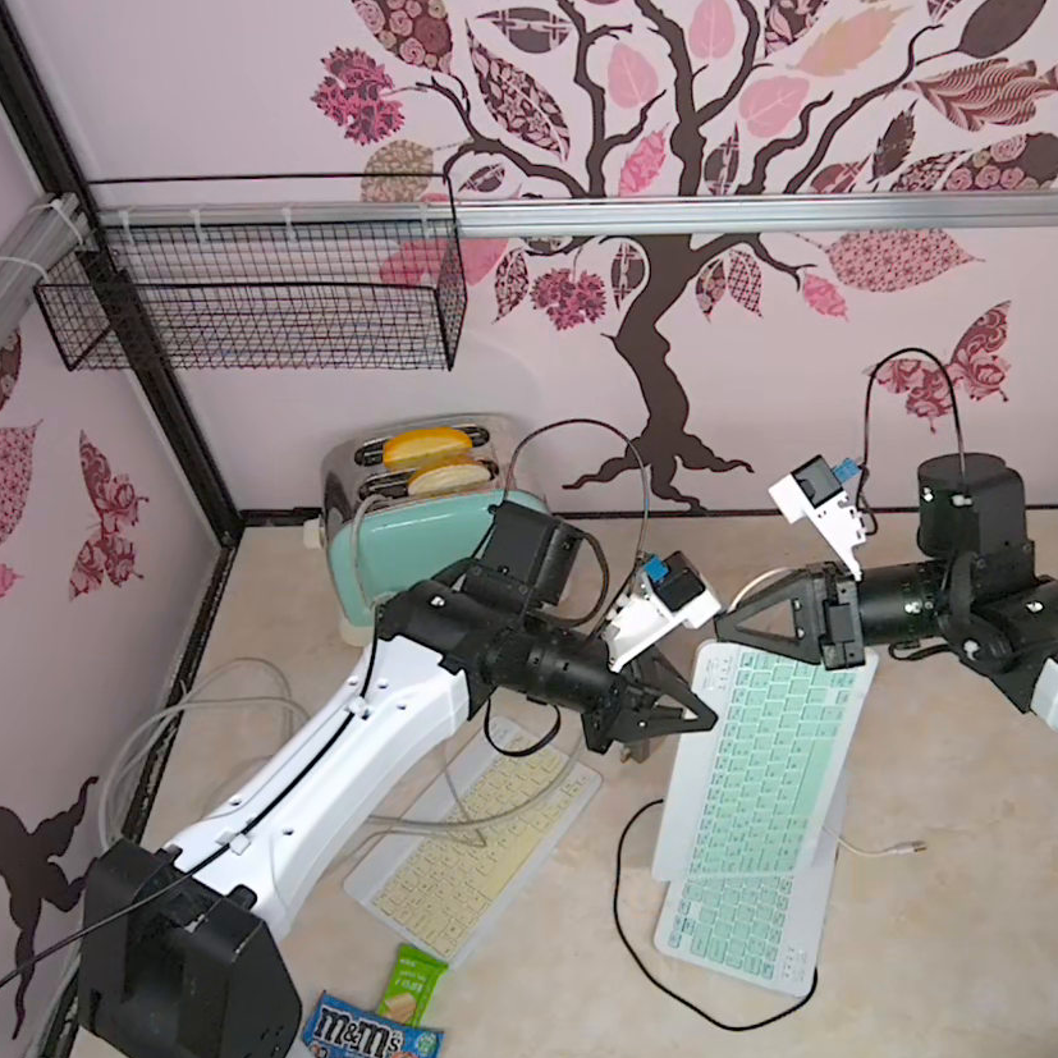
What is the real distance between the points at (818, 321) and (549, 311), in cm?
30.9
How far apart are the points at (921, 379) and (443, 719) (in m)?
0.82
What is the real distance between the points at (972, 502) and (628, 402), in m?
0.62
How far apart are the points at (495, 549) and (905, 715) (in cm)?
59.2
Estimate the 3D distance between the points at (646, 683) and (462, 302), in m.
0.53
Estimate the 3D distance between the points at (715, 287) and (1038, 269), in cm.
35.0
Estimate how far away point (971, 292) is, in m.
1.02
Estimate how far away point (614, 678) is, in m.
0.67
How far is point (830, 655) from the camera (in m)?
0.64
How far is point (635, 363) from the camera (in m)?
1.12
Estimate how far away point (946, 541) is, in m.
0.63
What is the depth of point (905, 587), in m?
0.65
